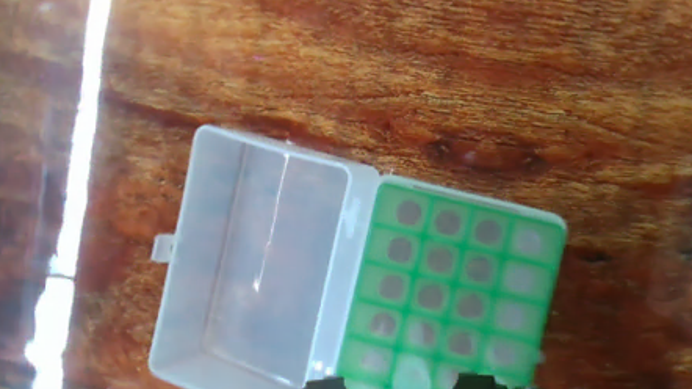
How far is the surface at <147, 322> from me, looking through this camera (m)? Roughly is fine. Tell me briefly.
Maybe 0.46 meters.
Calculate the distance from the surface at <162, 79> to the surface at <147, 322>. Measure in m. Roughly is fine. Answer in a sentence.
I'd say 0.15 meters.
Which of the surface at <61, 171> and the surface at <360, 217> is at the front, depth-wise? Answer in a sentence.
Pretty sure it's the surface at <360, 217>.
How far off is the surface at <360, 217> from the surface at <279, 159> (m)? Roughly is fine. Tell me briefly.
Approximately 0.12 meters.
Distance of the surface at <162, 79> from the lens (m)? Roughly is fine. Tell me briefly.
Depth: 0.45 meters.
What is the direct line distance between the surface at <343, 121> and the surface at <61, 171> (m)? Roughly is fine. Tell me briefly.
About 0.18 meters, straight-line.
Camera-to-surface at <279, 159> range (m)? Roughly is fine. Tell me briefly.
Looks like 0.41 meters.
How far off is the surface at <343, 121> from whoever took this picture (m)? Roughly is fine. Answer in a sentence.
That's 0.44 meters.
